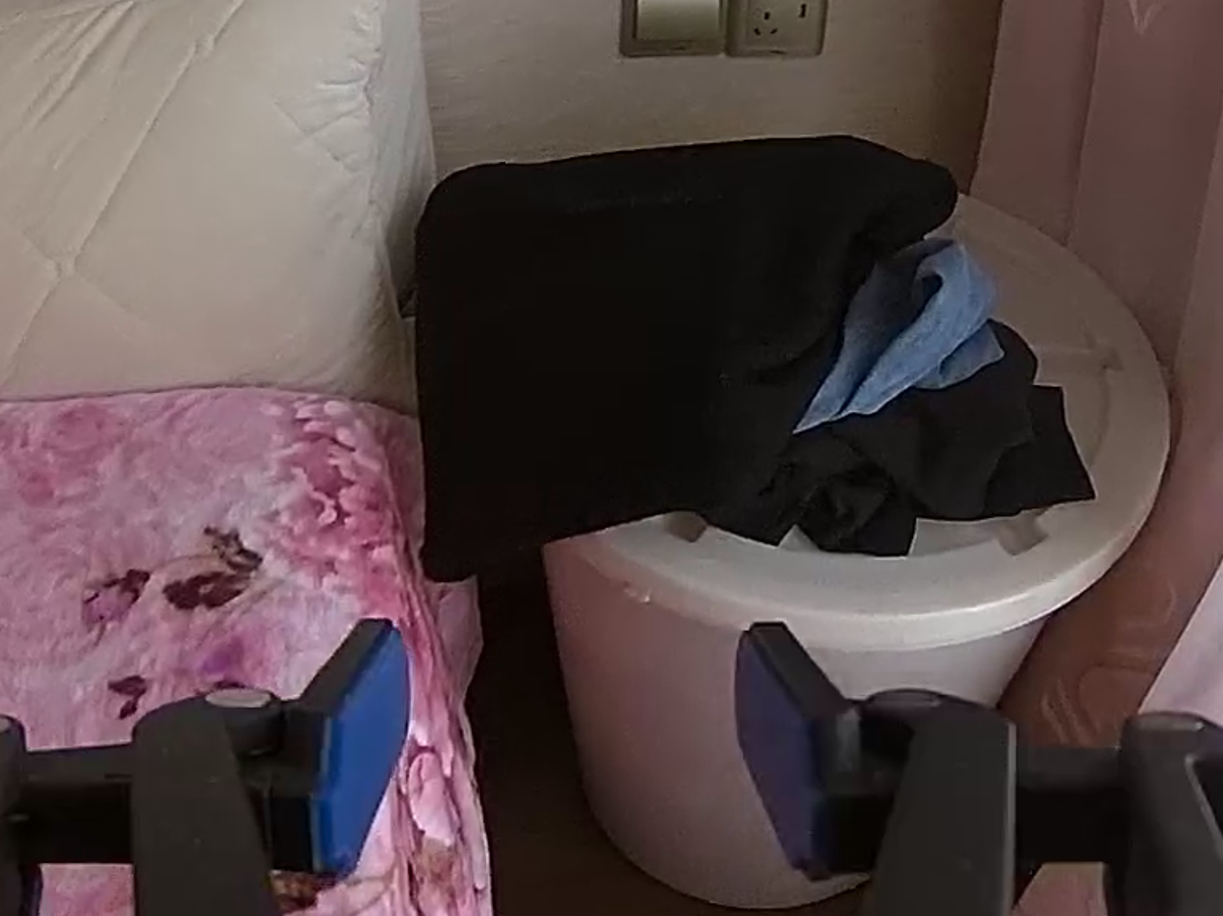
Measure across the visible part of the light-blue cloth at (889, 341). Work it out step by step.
Physical size ≈ 7.4 cm
Opposite edges: (867, 278), (906, 390)
Apparent size = √((906 - 867)² + (390 - 278)²) = 119 px
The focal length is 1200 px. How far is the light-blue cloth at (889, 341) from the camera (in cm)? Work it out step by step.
Distance from the camera = focal length · physical size / apparent size = 1200 · 7.4 / 119 = 74.6 cm
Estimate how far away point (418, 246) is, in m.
0.930
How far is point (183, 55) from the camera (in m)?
0.832
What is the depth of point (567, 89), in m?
1.084
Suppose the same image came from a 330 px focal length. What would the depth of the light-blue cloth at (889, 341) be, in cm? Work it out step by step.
Distance from the camera = focal length · physical size / apparent size = 330 · 7.4 / 119 = 20.5 cm
